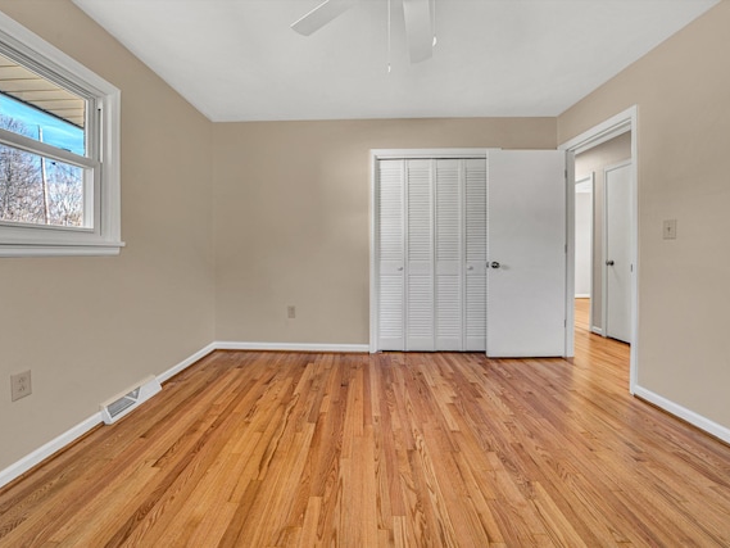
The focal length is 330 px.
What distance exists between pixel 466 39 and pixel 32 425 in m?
3.18

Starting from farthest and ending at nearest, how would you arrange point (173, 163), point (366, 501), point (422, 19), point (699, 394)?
1. point (173, 163)
2. point (699, 394)
3. point (422, 19)
4. point (366, 501)

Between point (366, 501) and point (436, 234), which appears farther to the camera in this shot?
point (436, 234)

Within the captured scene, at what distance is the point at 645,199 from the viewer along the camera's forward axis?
93.5 inches

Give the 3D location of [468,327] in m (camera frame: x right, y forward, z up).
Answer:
(1.05, 3.46, -0.55)

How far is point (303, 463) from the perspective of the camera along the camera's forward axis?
159cm

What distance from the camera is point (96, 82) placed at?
73.8 inches

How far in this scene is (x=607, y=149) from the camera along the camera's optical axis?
4.26 metres

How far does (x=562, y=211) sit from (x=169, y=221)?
3.52 metres

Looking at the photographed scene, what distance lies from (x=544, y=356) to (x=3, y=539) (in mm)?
3706

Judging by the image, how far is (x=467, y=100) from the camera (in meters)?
3.00

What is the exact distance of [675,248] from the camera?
218cm

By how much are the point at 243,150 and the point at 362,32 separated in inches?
71.5

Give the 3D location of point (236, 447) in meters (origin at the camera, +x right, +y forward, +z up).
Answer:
(-0.67, 1.71, -0.90)

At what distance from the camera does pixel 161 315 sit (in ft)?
8.30

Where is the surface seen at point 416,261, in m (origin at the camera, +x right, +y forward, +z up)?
(0.51, 3.43, 0.13)

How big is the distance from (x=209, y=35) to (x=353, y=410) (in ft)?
8.29

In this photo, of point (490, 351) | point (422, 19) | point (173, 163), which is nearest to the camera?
point (422, 19)

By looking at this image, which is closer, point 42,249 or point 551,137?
point 42,249

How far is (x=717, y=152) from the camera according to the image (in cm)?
193

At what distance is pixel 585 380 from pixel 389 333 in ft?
5.54

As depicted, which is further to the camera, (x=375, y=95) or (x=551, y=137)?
(x=551, y=137)

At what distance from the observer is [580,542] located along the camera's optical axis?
120cm
